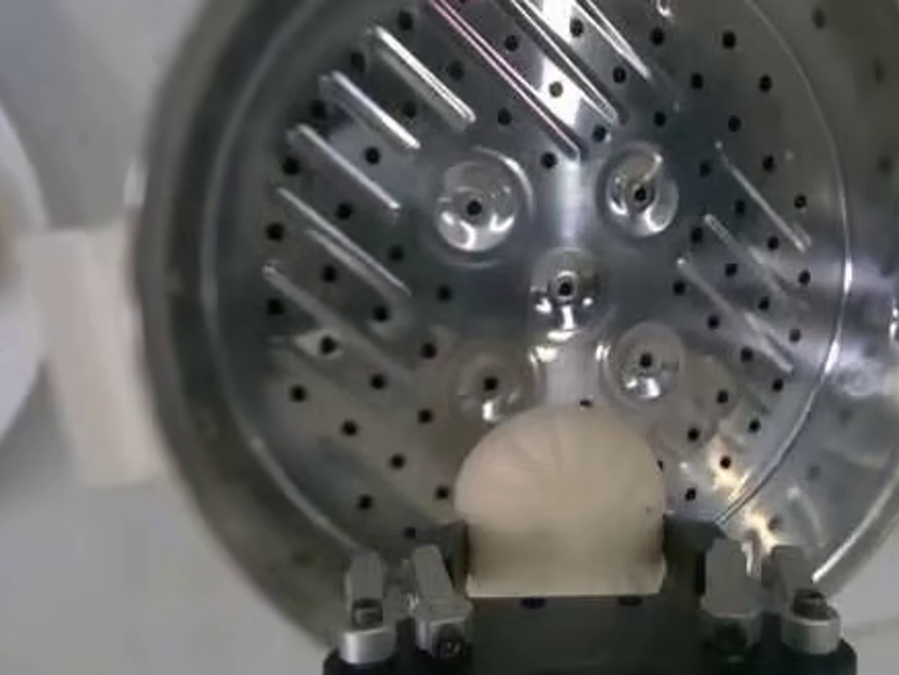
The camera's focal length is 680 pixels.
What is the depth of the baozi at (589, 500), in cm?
23.4
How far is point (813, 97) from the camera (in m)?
0.303
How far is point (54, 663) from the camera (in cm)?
41.2
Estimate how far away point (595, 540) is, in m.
0.223
